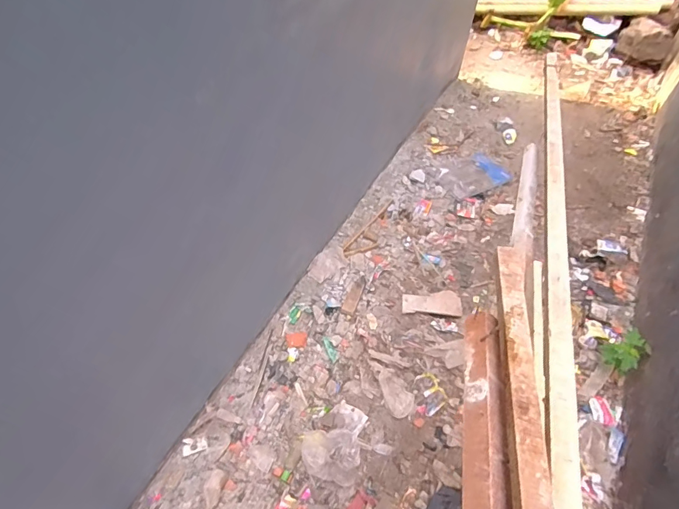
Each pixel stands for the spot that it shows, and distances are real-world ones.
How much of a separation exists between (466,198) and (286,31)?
4.332 ft

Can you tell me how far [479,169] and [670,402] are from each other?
4.345 ft

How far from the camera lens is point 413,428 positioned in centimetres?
136.8

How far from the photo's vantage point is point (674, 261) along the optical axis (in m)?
1.441

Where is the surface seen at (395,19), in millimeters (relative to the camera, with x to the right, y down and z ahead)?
(211, -890, 1593)

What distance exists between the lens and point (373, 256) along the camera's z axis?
1.761 meters

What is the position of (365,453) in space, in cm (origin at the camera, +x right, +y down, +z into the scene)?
(7.9, 62.0, 131.0)

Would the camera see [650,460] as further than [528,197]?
Yes

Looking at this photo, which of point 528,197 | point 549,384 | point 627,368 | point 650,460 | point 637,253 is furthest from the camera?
point 637,253

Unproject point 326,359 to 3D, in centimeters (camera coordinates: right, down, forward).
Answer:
(-4.9, 36.9, 147.3)

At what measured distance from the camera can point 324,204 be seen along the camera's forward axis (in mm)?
1618

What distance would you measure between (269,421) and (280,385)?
0.122 m

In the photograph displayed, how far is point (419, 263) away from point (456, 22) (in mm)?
1319

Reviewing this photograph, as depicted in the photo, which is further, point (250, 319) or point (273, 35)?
point (250, 319)

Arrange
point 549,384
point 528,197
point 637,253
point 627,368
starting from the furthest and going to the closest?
point 637,253 → point 627,368 → point 528,197 → point 549,384

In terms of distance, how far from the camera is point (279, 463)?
4.160ft

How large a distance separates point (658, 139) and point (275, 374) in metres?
2.211

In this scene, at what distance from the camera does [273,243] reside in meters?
1.379

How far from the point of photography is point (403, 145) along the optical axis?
7.208 ft

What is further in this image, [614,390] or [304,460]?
[614,390]

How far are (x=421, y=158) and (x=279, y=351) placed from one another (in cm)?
124.3

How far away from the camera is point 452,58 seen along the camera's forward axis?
238.8 centimetres

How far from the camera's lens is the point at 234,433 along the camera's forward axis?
4.254 ft
